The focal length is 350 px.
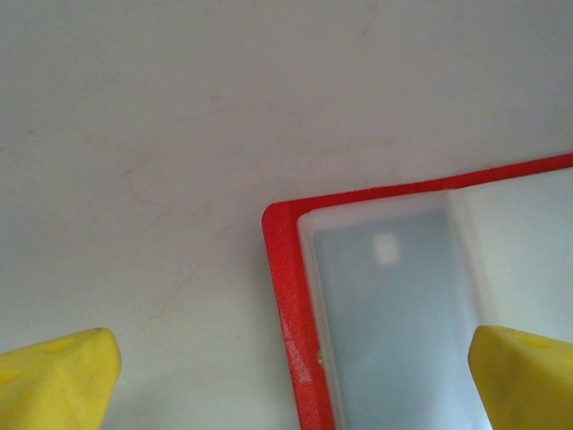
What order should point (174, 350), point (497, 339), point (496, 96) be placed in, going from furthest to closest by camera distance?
1. point (496, 96)
2. point (174, 350)
3. point (497, 339)

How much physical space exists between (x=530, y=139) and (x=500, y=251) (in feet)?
0.168

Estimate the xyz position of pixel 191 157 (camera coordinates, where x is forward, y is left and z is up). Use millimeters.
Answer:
(141, 38, 23)

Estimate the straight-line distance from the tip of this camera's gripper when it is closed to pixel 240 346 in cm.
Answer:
4.6

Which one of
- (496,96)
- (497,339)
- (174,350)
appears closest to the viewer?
(497,339)

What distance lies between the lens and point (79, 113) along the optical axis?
0.462 feet

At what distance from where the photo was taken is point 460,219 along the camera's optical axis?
14.3 cm

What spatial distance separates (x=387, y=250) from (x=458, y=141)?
5.7 centimetres

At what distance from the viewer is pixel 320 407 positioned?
128 millimetres

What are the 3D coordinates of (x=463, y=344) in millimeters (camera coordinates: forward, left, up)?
(137, -69, -51)

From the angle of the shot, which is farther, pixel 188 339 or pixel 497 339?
pixel 188 339

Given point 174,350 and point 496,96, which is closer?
point 174,350

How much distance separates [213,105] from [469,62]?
0.371 ft

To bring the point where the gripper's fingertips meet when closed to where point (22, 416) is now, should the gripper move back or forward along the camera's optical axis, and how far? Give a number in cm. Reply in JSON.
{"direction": "back", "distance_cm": 2.9}

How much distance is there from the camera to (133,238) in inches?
5.33

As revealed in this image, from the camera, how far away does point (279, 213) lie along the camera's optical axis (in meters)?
0.136

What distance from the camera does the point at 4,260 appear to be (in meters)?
0.132

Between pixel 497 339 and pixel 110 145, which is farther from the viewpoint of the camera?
pixel 110 145

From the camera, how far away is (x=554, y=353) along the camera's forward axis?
0.072m

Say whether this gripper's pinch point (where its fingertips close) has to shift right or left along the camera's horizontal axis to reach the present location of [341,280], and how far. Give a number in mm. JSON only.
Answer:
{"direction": "right", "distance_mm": 20}

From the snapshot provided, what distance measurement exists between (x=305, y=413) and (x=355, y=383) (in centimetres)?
2.2

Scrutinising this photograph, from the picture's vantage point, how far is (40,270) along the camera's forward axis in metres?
0.132

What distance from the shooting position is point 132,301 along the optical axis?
5.21 inches

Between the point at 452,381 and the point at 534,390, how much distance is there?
0.244 feet

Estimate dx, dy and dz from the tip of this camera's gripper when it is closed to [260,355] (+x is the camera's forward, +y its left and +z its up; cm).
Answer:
(3.9, 1.2, -1.8)

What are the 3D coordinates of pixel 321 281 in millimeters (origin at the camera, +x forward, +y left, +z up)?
(137, -14, -26)

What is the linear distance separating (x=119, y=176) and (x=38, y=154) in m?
0.033
